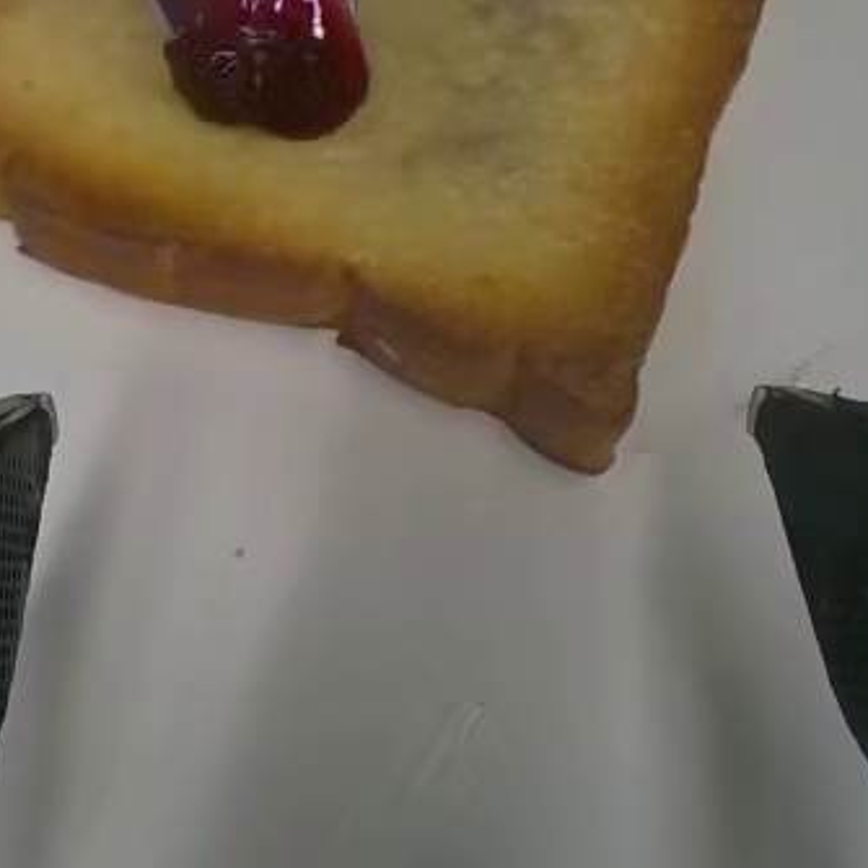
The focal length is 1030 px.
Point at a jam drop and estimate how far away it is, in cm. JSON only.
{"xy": [270, 58], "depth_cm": 13.6}
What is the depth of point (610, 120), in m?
0.139
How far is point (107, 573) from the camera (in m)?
0.133
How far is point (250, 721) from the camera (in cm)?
12.1
